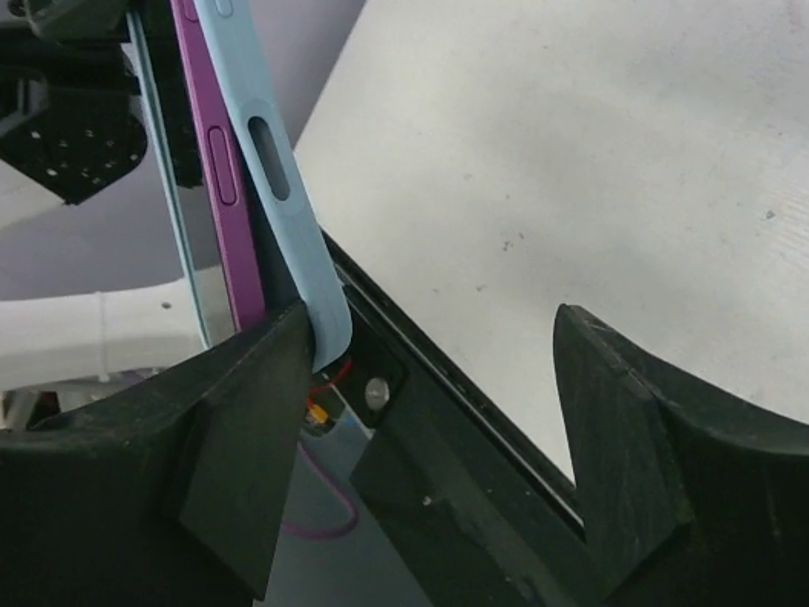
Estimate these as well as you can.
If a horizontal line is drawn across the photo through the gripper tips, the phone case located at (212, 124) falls above it.
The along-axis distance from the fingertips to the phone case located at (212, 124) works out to 3.0 cm.
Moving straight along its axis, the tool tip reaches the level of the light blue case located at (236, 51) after 3.9 cm.
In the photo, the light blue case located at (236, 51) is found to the left of the gripper.
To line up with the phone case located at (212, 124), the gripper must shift left.
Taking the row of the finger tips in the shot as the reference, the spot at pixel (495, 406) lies below it.
